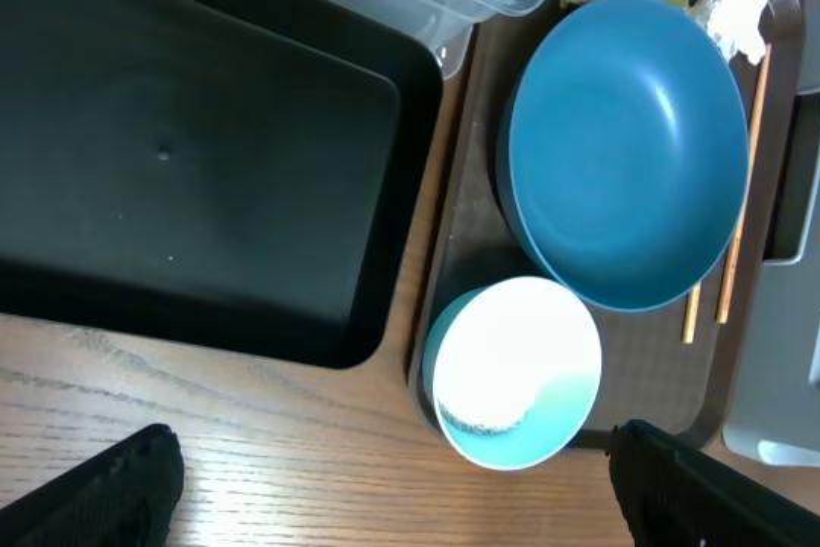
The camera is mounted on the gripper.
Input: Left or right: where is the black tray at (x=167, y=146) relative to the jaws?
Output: Left.
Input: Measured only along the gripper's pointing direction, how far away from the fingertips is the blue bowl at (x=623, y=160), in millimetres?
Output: 296mm.
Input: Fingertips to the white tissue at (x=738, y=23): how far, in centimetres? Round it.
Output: 43cm.
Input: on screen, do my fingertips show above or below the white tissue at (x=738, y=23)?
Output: Below.
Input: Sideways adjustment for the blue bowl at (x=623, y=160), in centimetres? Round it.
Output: 17cm right.
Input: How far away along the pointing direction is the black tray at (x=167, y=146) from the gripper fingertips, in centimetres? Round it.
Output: 20cm.
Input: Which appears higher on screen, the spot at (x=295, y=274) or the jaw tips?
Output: The spot at (x=295, y=274).
